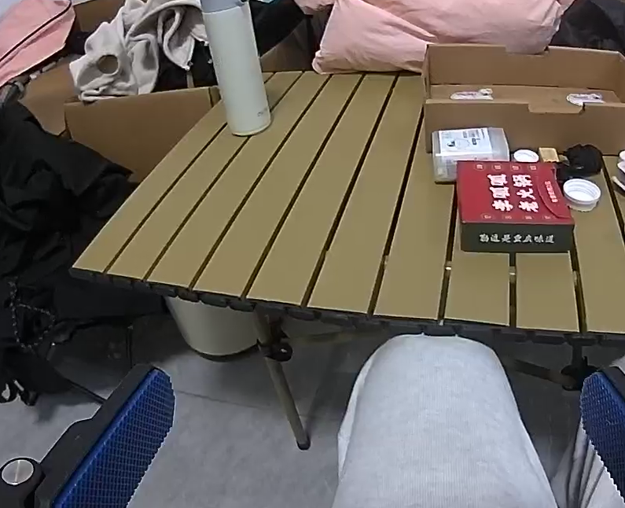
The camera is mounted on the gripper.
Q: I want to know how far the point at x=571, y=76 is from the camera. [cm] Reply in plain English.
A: The distance from the camera to the point at x=571, y=76 is 63.0 centimetres.
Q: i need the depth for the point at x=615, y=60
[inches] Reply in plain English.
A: The range from the camera to the point at x=615, y=60 is 23.2 inches.
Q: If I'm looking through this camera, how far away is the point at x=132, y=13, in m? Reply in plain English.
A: The distance between the lens and the point at x=132, y=13 is 0.937 metres.
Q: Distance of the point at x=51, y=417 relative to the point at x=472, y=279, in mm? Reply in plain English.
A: The real-world distance between the point at x=472, y=279 and the point at x=51, y=417 is approximately 960 millimetres.
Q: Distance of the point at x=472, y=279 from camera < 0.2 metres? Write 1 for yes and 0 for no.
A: 0
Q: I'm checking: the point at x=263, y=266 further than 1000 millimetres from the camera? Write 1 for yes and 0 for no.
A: 0
